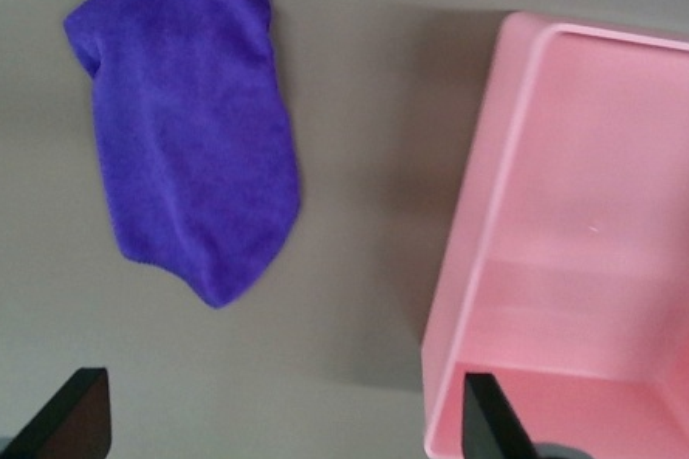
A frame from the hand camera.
jaw alignment to the fabric at (171,45) ... Left by 3.7 in and up by 4.4 in.
the pink bin at (632,278) lateral offset from jaws ... Right by 10.2 in.
